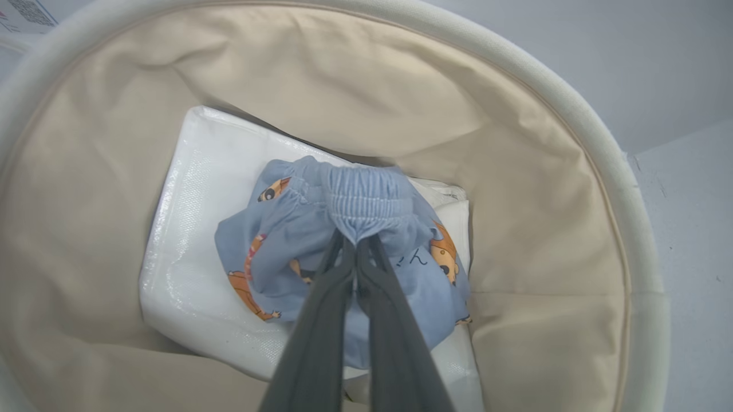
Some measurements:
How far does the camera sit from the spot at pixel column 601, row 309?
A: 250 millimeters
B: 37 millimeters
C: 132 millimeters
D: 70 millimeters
C
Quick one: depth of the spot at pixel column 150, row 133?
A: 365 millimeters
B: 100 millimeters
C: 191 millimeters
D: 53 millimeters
C
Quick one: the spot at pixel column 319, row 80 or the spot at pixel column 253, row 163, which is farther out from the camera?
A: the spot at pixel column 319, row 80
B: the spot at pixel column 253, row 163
B
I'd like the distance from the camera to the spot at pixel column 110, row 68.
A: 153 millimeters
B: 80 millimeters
A
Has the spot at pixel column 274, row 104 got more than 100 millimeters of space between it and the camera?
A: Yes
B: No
A
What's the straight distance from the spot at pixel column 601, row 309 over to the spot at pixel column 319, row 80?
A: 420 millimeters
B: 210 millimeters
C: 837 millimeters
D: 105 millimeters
B
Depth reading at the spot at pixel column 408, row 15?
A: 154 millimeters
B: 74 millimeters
A
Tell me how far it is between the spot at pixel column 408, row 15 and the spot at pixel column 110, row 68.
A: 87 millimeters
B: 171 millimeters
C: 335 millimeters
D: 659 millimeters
B
